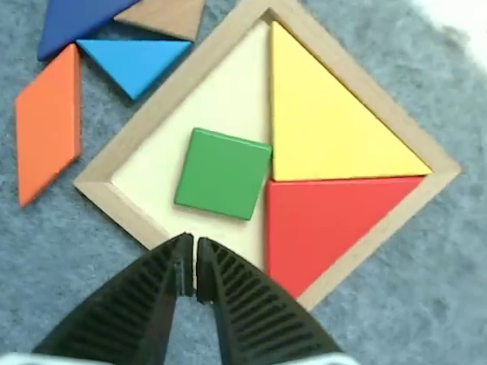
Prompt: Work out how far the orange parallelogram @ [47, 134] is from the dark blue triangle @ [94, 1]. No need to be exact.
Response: 6 centimetres.

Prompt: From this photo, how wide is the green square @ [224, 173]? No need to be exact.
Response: 4 centimetres.

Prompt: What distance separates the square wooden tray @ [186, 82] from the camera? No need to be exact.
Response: 17 centimetres.

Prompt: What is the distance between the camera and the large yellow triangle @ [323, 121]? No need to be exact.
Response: 17 centimetres.

